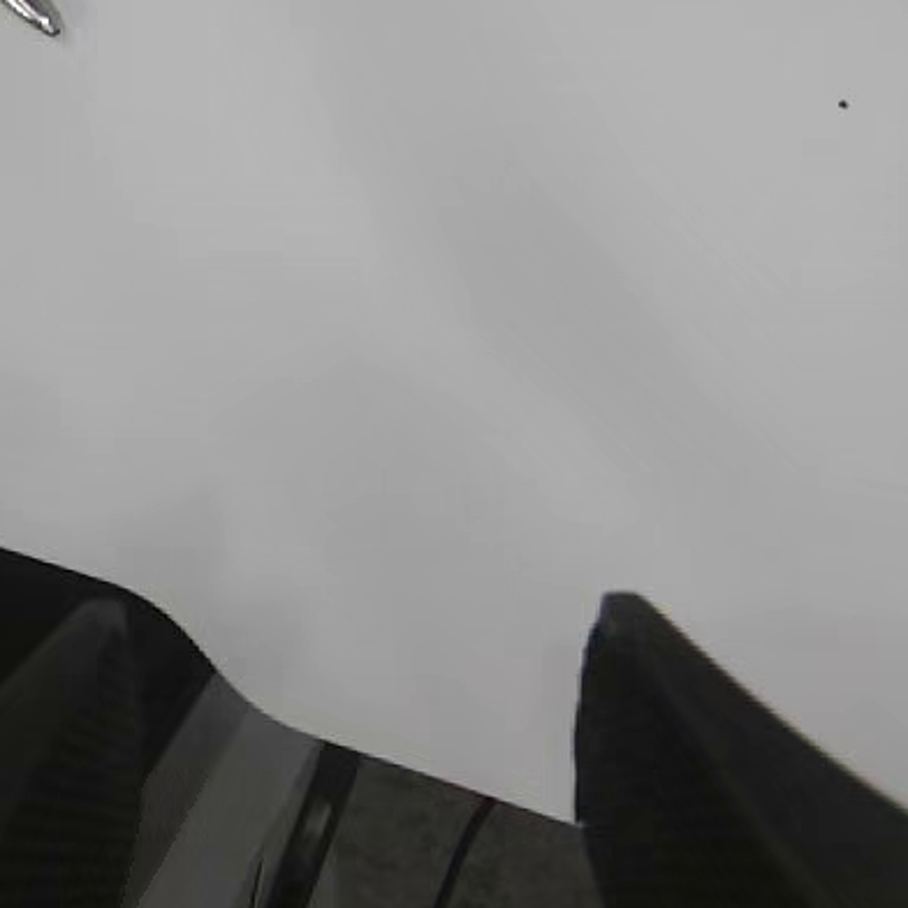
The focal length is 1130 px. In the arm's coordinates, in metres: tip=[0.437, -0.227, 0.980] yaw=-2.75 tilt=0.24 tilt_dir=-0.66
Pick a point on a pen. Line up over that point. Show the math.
Pen: pixel (28, 5)
Spot straight below the gripper: (421, 333)
Gap right in the image: about -0.104 m
Gap up in the image: about 0.084 m
Image right, in the arm's axes = (cos(yaw), sin(yaw)) = (cos(-2.75), sin(-2.75)) = (-0.924, -0.382)
Image up, in the arm's axes = (-sin(yaw), cos(yaw)) = (0.382, -0.924)
Move = gap right * image right + gap up * image up = -0.104 * (-0.924, -0.382) + 0.084 * (0.382, -0.924) = (0.128, -0.038) m
Target = tip + move = (0.437, -0.227) + (0.128, -0.038) = (0.565, -0.265) m
Length of the move = sqrt(0.128^2 + (-0.038)^2) = 0.134 m
Lined up to begin with (within 0.02 m)? 0.134 >= 0.02, so no
